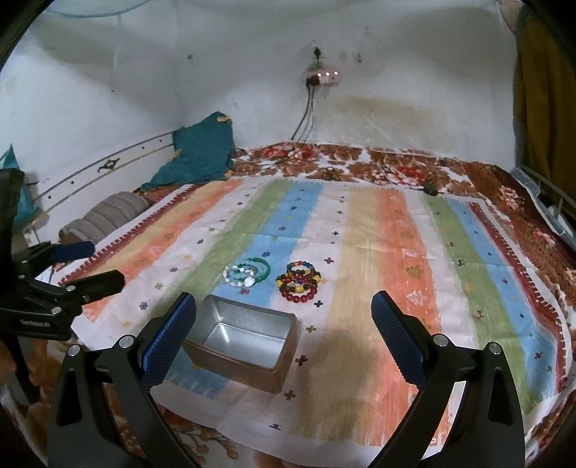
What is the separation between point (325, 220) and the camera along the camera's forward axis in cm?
60.3

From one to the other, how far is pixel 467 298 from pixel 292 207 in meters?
0.543

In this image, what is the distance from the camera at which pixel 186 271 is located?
455 mm

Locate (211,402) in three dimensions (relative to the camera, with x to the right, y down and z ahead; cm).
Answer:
(-9.9, 21.8, 21.5)

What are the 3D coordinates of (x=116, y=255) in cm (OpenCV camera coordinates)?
(-50.9, 5.9, 51.3)

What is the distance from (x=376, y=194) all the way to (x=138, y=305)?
30.63 inches

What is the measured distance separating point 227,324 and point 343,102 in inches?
42.24

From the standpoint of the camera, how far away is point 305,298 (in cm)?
38.3

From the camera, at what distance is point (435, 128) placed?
0.835 metres

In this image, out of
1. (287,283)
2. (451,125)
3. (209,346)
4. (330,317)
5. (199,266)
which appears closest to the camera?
(209,346)

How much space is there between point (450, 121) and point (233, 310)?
122.9 cm

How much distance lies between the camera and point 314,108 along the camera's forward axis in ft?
3.269

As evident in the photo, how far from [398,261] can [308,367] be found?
0.302m

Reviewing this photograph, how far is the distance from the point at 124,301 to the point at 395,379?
52.1cm

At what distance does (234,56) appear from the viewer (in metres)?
0.932

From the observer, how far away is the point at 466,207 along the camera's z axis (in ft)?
2.063

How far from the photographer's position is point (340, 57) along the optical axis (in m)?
0.805

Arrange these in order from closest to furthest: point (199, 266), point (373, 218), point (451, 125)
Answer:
point (199, 266) → point (373, 218) → point (451, 125)

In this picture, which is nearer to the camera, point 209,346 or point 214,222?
point 209,346

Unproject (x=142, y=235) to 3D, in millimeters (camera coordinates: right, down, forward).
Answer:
(-464, 1, 603)

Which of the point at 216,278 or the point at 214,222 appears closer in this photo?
the point at 216,278

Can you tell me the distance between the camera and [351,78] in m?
0.851
